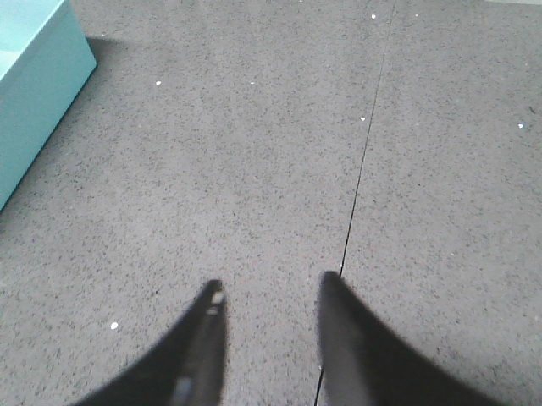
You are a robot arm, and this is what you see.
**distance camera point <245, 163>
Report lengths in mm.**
That's 465mm.

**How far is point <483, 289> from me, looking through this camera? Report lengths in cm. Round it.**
36cm or so.

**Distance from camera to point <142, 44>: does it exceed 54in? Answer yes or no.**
No

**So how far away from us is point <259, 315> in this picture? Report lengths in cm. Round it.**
The camera is 37cm from point <259, 315>.

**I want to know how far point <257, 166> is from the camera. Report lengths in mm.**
Close to 461mm.

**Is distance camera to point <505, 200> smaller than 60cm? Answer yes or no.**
Yes

